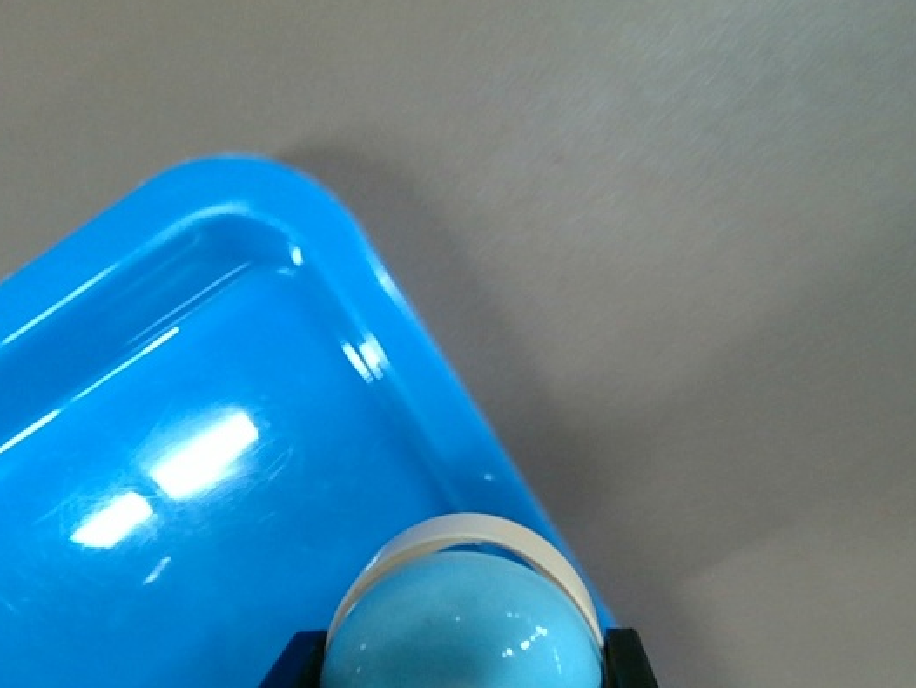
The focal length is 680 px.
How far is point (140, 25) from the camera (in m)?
0.184
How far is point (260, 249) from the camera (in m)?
0.178
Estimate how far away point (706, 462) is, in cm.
20.2
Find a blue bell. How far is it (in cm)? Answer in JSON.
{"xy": [462, 685], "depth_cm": 12.0}
